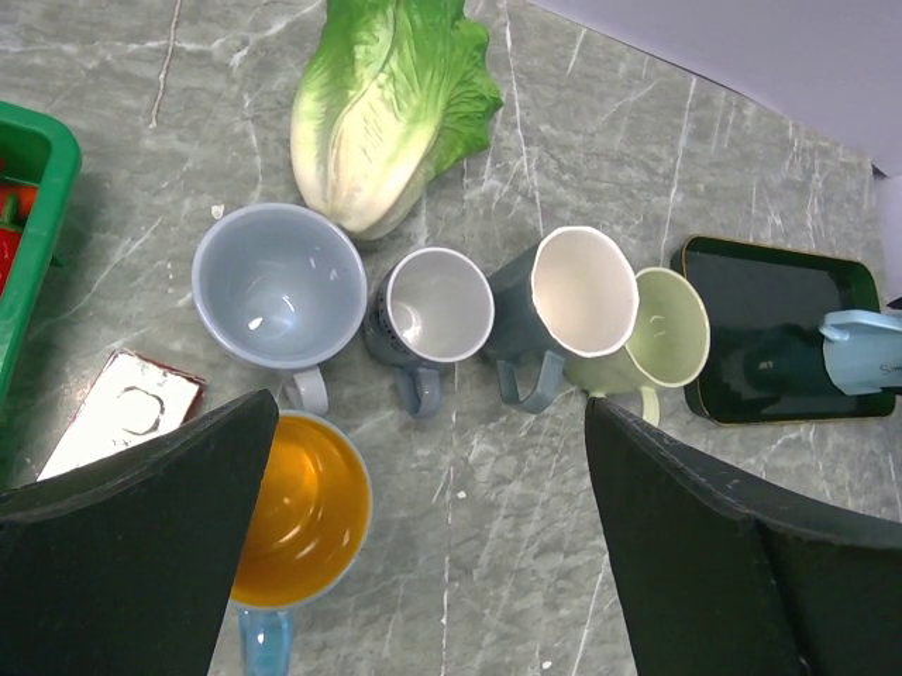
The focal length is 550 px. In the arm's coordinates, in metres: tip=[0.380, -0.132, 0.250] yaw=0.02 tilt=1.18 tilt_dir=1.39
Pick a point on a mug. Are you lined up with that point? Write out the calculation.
Mug: pixel (276, 273)
Going straight down, the gripper lands at: (316, 438)
Offset right in the image ≈ -0.019 m
Offset up in the image ≈ 0.098 m
Image right, in the arm's axes = (cos(yaw), sin(yaw)) = (cos(0.02), sin(0.02)) = (1.000, 0.020)
Image up, in the arm's axes = (-sin(yaw), cos(yaw)) = (-0.020, 1.000)
Move = offset right · image right + offset up · image up = -0.019 · (1.000, 0.020) + 0.098 · (-0.020, 1.000) = (-0.021, 0.098) m
Target = tip + move = (0.380, -0.132) + (-0.021, 0.098) = (0.359, -0.034) m
Distance to move = √((-0.021)² + 0.098²) = 0.100 m
Lined up (within 0.02 m)? 0.100 ≥ 0.02, so no
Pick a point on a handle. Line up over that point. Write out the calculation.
Handle: pixel (268, 630)
Going straight down, the gripper lands at: (316, 438)
Offset right in the image ≈ -0.014 m
Offset up in the image ≈ -0.084 m
Image right, in the arm's axes = (cos(yaw), sin(yaw)) = (cos(0.02), sin(0.02)) = (1.000, 0.020)
Image up, in the arm's axes = (-sin(yaw), cos(yaw)) = (-0.020, 1.000)
Move = offset right · image right + offset up · image up = -0.014 · (1.000, 0.020) + (-0.084) · (-0.020, 1.000) = (-0.012, -0.084) m
Target = tip + move = (0.380, -0.132) + (-0.012, -0.084) = (0.368, -0.216) m
Distance to move = √((-0.012)² + (-0.084)²) = 0.085 m
Lined up already (within 0.02 m)? 0.085 ≥ 0.02, so no
